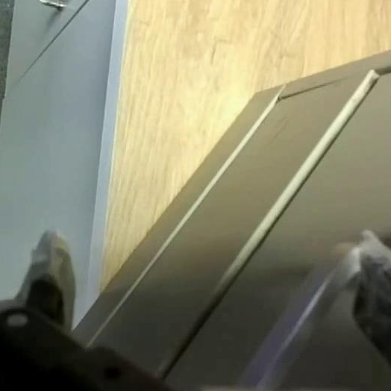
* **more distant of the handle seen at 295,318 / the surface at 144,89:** The surface at 144,89.
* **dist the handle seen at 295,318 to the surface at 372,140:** 14.0 centimeters.
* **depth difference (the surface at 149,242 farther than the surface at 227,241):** 7.2 centimeters.
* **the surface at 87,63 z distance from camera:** 53.1 centimeters.
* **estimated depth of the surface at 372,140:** 28.9 centimeters.
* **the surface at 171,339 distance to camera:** 27.2 centimeters.
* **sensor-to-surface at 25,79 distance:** 84.1 centimeters.
